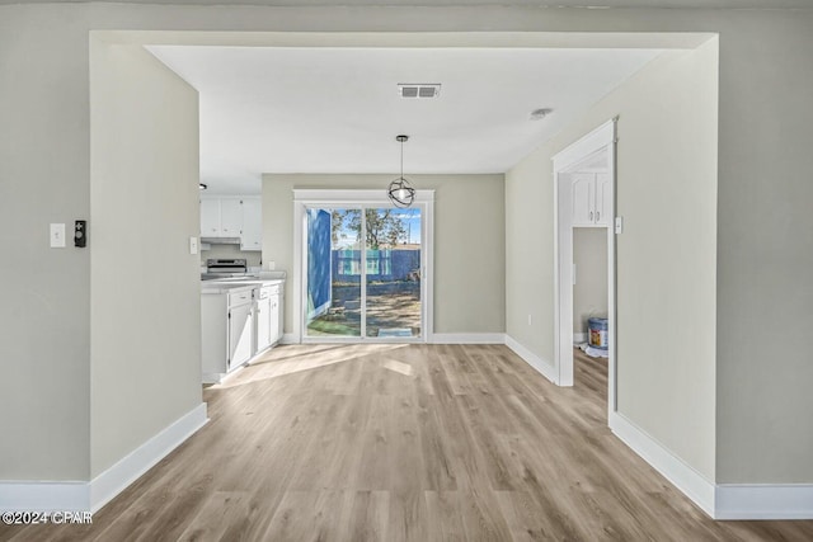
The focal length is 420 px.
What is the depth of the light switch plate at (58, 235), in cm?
202.9
